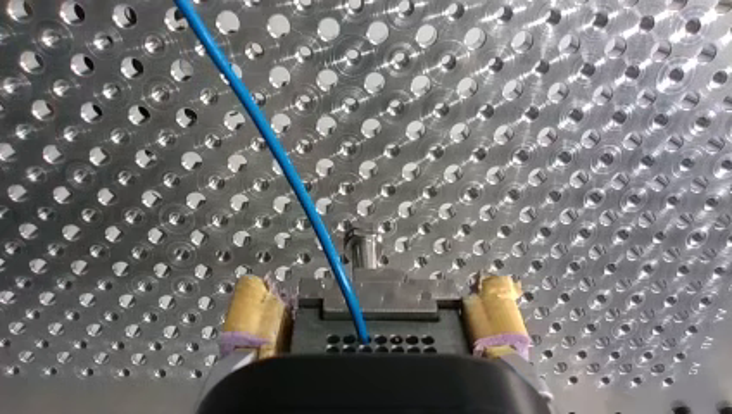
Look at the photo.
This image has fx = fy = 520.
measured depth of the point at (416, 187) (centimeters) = 25.4
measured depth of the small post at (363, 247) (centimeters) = 25.4
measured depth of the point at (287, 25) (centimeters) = 21.5
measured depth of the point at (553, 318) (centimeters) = 29.8
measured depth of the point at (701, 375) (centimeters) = 32.4
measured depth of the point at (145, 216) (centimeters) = 25.5
